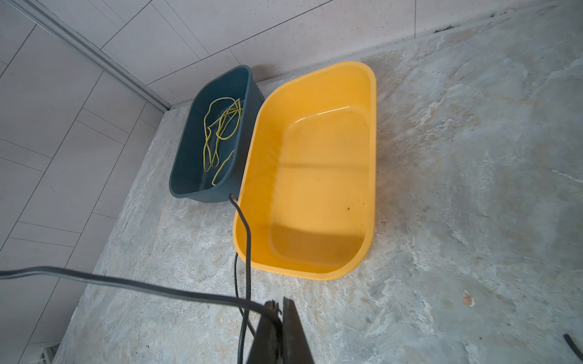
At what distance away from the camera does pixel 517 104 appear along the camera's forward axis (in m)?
0.207

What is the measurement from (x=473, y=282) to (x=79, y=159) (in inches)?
33.46

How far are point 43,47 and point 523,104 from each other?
2.991ft

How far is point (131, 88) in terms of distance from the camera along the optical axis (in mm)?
637

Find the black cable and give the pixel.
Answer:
[157, 288]

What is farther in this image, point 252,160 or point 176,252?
point 176,252

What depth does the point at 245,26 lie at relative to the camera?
0.381 meters

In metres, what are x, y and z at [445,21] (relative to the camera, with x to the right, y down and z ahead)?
(0.230, -0.229, 0.286)

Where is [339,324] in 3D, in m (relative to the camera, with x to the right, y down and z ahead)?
(0.064, 0.130, 0.222)

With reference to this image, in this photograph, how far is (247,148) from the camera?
33.1cm

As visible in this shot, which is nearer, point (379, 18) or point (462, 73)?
point (462, 73)

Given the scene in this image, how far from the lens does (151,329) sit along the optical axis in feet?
1.211

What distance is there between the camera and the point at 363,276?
0.738ft

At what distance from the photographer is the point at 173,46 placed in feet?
1.556

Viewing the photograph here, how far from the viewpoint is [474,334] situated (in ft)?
0.556

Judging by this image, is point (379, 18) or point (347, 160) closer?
point (347, 160)

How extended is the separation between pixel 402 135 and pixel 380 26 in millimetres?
186

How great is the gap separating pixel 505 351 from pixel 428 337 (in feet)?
0.162
